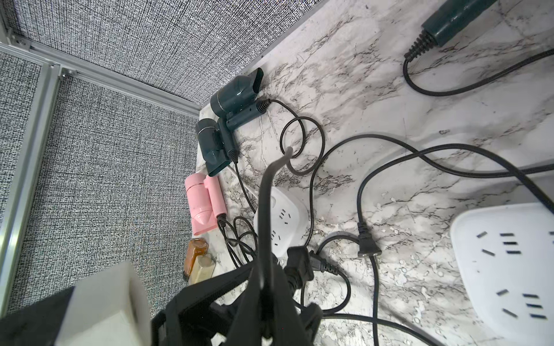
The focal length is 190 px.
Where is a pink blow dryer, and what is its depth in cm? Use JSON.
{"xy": [205, 196], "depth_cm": 53.3}
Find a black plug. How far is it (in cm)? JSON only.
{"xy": [370, 250], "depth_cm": 24.5}
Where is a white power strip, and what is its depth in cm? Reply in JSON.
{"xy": [289, 212], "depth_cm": 33.3}
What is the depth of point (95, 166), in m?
0.57
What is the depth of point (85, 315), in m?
0.07
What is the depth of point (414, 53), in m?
0.24
